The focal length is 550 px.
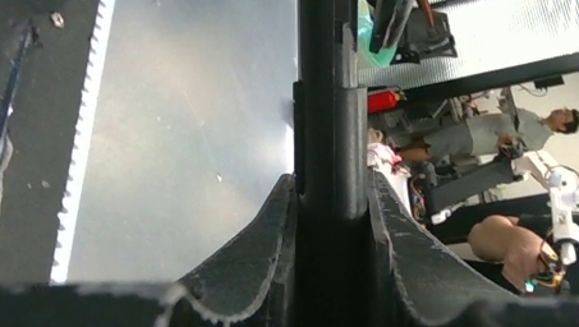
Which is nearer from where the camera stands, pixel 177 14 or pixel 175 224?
pixel 175 224

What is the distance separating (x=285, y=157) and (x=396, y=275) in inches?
25.22

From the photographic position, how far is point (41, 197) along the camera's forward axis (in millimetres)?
346

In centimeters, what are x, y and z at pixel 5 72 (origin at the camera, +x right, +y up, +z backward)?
(-16.7, 5.5, -33.8)

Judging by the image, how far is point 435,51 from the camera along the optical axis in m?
4.147

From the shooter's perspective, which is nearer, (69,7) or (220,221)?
(69,7)

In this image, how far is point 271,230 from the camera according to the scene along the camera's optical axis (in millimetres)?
102

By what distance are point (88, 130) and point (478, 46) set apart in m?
4.113

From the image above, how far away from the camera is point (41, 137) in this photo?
35.2cm

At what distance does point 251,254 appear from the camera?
0.092 meters

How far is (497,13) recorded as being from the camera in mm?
4002

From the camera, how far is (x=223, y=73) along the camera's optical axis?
598 millimetres

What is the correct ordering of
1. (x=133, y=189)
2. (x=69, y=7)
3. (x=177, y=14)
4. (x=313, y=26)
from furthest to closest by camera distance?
1. (x=177, y=14)
2. (x=133, y=189)
3. (x=69, y=7)
4. (x=313, y=26)

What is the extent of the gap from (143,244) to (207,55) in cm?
22.4

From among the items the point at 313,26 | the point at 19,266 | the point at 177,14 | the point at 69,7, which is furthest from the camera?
the point at 177,14

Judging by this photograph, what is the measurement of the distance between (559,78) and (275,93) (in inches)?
152.35

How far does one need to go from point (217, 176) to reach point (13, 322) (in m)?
0.517

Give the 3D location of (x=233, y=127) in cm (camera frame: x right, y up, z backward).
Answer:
(-5.9, 4.0, -59.9)

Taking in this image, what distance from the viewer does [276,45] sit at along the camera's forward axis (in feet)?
2.509

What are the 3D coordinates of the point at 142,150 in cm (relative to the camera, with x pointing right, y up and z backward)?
(-11.4, 1.2, -44.7)

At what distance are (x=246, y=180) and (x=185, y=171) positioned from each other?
0.114 meters

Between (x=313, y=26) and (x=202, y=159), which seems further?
(x=202, y=159)

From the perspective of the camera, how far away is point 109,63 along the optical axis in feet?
1.393
